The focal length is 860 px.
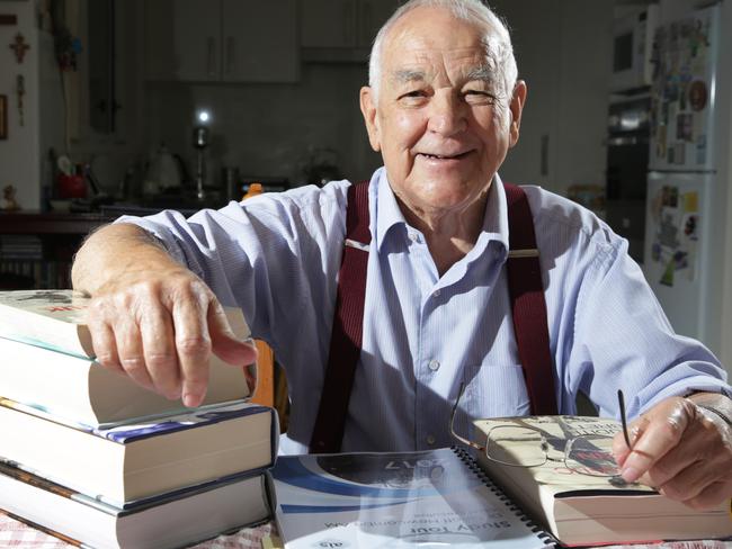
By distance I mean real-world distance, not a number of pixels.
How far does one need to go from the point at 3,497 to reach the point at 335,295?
0.61 metres

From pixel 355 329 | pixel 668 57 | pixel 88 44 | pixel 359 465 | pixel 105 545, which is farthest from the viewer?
pixel 88 44

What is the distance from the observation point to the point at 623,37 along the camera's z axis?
4.21 meters

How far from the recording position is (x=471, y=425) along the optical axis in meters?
1.25

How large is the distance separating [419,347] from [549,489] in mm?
534

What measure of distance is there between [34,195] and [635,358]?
3.29 m

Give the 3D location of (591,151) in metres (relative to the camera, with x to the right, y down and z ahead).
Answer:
(1.36, -0.74, 5.19)

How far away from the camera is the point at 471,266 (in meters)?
1.27

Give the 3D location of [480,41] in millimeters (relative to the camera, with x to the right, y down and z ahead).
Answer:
(166, -340, 1256)

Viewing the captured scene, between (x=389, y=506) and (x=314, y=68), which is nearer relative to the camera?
(x=389, y=506)

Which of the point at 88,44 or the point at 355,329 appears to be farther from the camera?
the point at 88,44

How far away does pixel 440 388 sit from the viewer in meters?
1.25

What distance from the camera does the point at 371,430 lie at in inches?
49.1

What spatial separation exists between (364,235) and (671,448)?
2.07 feet

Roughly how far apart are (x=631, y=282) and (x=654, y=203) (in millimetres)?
2841

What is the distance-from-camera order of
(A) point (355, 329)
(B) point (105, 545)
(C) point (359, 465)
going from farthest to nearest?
(A) point (355, 329), (C) point (359, 465), (B) point (105, 545)

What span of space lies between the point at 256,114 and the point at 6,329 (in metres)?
4.95

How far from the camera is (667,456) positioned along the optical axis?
2.53ft

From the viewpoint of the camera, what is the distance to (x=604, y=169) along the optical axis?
17.2 feet

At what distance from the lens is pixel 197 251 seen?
1191mm

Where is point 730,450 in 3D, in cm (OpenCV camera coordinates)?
(35, 17, 82)

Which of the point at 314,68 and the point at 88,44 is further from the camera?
the point at 314,68

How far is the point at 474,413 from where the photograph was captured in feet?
4.08
